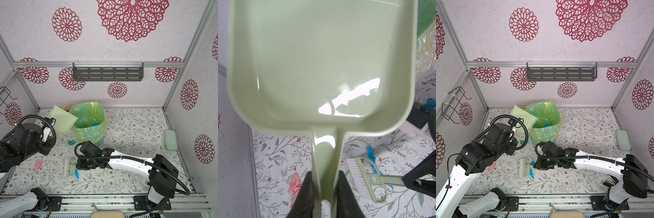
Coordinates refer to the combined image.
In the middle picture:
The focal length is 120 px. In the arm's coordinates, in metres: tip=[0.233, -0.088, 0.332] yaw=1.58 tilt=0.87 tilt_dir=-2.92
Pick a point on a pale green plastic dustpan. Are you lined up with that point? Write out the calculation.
Pale green plastic dustpan: at (321, 56)
Spot straight below the gripper: (323, 179)
Error right in the picture ≈ 0.007 m
Error up in the picture ≈ 0.082 m
Picture right, in the arm's axes = (cos(yaw), sin(yaw)) = (cos(1.58), sin(1.58)) = (-0.009, 1.000)
Picture up, in the arm's axes = (-sin(yaw), cos(yaw)) = (-1.000, -0.009)
Move = error right · picture right + error up · picture up = 0.007 · (-0.009, 1.000) + 0.082 · (-1.000, -0.009) = (-0.082, 0.006) m
Goal = tip + move = (0.233, -0.088) + (-0.082, 0.006) = (0.151, -0.082) m
Distance to move = √((-0.082)² + 0.006²) = 0.082 m
Lined up (within 0.02 m)? 0.082 ≥ 0.02, so no
